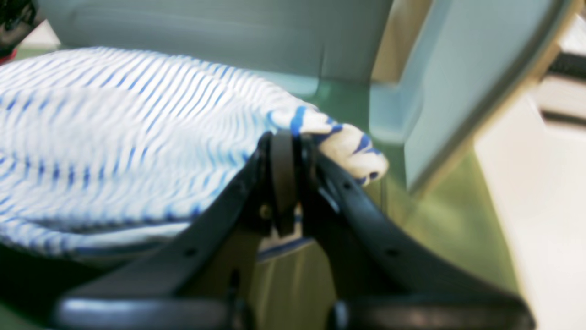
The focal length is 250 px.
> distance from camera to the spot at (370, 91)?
approximately 50.2 cm
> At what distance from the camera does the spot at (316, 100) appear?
approximately 49.1 cm
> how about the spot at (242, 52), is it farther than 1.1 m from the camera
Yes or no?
no
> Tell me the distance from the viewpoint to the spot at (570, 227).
approximately 34.9 cm
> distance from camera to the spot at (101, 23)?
approximately 48.4 cm
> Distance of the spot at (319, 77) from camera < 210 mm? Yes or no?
no
